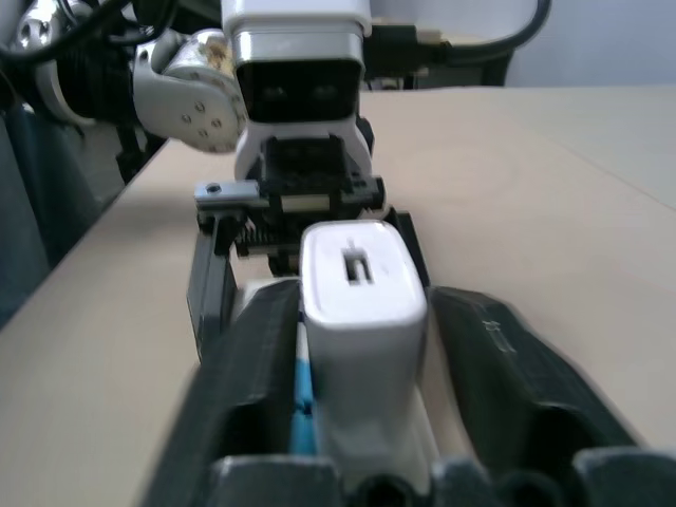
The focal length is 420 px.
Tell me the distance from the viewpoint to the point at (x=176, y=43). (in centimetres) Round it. 24 centimetres
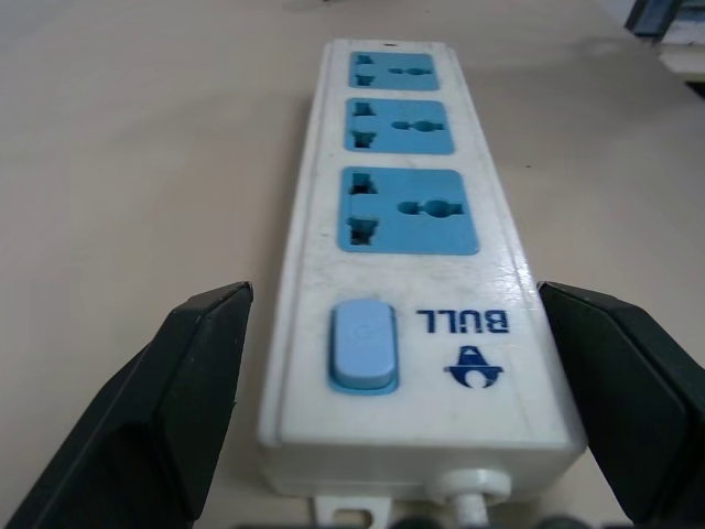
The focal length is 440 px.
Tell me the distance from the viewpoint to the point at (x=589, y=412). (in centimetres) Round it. 8 centimetres
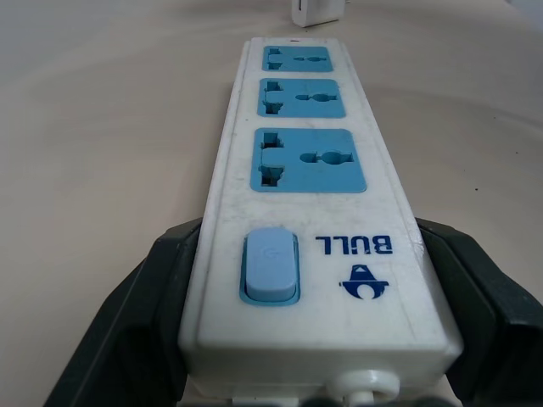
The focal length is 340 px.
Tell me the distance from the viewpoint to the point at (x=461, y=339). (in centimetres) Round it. 6 centimetres
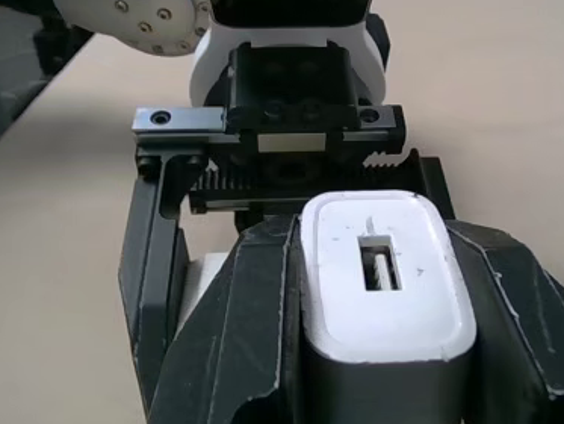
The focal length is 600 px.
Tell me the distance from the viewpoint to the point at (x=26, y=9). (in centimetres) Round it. 24 centimetres
